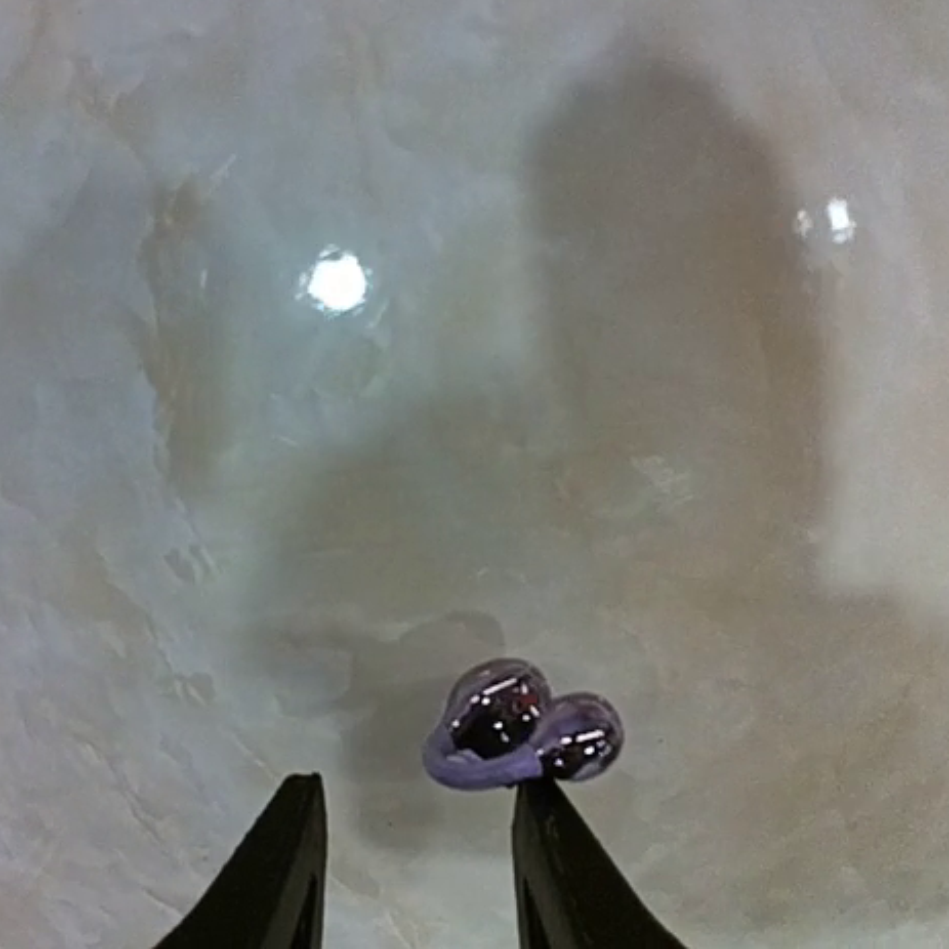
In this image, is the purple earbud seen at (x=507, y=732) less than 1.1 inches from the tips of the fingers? yes
